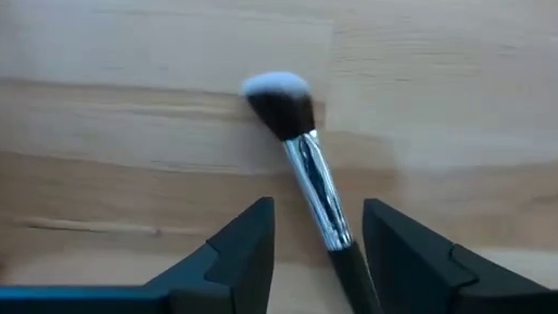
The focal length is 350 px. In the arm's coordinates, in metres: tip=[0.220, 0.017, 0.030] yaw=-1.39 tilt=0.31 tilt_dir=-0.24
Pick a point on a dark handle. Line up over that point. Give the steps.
Dark handle: pixel (346, 259)
Going straight down, the gripper lands at: (311, 201)
Gap right in the picture ≈ 0.014 m
Gap up in the picture ≈ -0.023 m
Picture right, in the arm's axes = (cos(yaw), sin(yaw)) = (cos(-1.39), sin(-1.39)) = (0.180, -0.984)
Picture up, in the arm's axes = (-sin(yaw), cos(yaw)) = (0.984, 0.180)
Move = gap right × picture right + gap up × picture up = 0.014 × (0.180, -0.984) + (-0.023) × (0.984, 0.180) = (-0.020, -0.018) m
Target = tip + move = (0.220, 0.017) + (-0.020, -0.018) = (0.200, -0.001) m
Distance to move = √((-0.020)² + (-0.018)²) = 0.027 m
Lined up to begin with (within 0.02 m)? 0.027 ≥ 0.02, so no
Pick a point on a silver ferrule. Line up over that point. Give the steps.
Silver ferrule: pixel (303, 148)
Going straight down, the gripper lands at: (311, 201)
Gap right in the picture ≈ -0.002 m
Gap up in the picture ≈ 0.021 m
Picture right, in the arm's axes = (cos(yaw), sin(yaw)) = (cos(-1.39), sin(-1.39)) = (0.180, -0.984)
Picture up, in the arm's axes = (-sin(yaw), cos(yaw)) = (0.984, 0.180)
Move = gap right × picture right + gap up × picture up = -0.002 × (0.180, -0.984) + 0.021 × (0.984, 0.180) = (0.020, 0.006) m
Target = tip + move = (0.220, 0.017) + (0.020, 0.006) = (0.240, 0.023) m
Distance to move = √(0.020² + 0.006²) = 0.021 m
Lined up to begin with (within 0.02 m)? 0.021 ≥ 0.02, so no
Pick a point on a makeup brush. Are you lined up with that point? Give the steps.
Makeup brush: pixel (276, 91)
Going straight down, the gripper lands at: (311, 201)
Gap right in the picture ≈ -0.013 m
Gap up in the picture ≈ 0.041 m
Picture right, in the arm's axes = (cos(yaw), sin(yaw)) = (cos(-1.39), sin(-1.39)) = (0.180, -0.984)
Picture up, in the arm's axes = (-sin(yaw), cos(yaw)) = (0.984, 0.180)
Move = gap right × picture right + gap up × picture up = -0.013 × (0.180, -0.984) + 0.041 × (0.984, 0.180) = (0.038, 0.020) m
Target = tip + move = (0.220, 0.017) + (0.038, 0.020) = (0.258, 0.037) m
Distance to move = √(0.038² + 0.020²) = 0.043 m
Lined up (within 0.02 m)? 0.043 ≥ 0.02, so no
